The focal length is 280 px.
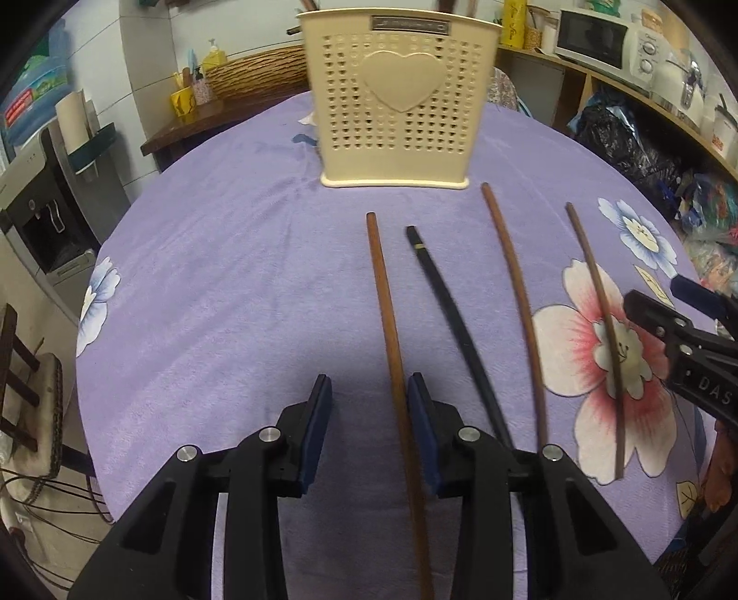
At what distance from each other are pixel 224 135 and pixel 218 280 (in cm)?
34.7

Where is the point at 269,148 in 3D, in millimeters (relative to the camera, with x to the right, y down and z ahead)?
(-122, -196, 289)

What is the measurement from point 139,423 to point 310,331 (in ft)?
0.382

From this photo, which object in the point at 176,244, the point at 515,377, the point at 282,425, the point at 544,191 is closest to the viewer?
the point at 282,425

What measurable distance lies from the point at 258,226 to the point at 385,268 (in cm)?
10.6

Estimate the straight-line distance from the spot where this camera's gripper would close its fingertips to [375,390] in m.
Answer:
0.005

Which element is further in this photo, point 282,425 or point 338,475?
point 338,475

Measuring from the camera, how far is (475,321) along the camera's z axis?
0.149 m

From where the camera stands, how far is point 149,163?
0.604 metres

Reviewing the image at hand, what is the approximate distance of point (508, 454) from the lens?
0.218 ft

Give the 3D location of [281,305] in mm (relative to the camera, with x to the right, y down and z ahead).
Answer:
(-50, -2, 155)

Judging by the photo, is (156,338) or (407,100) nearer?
(156,338)

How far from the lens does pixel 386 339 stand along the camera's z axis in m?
0.143

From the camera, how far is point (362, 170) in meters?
0.218

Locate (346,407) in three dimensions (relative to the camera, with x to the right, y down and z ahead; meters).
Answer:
(-0.011, 0.044, 0.123)

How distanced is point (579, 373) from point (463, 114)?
197 millimetres

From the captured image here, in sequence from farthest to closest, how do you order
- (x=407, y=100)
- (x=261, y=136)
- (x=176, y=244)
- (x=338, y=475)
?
(x=261, y=136) > (x=176, y=244) > (x=407, y=100) > (x=338, y=475)

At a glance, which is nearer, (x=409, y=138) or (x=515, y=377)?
(x=515, y=377)

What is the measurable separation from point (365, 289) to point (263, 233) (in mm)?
93

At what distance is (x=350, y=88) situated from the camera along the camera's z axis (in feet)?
0.509

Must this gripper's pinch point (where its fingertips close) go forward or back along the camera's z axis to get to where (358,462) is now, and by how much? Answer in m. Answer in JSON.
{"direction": "back", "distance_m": 0.022}

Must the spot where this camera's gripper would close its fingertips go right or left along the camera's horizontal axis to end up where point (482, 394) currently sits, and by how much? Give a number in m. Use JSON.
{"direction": "right", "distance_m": 0.054}

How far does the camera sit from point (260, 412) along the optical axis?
0.120m

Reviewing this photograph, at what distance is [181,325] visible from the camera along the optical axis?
0.147 metres

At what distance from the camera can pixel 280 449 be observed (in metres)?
0.072

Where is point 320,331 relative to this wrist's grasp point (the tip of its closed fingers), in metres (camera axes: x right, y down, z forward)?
(-0.025, -0.023, 0.015)

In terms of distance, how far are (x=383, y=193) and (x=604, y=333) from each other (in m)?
0.200
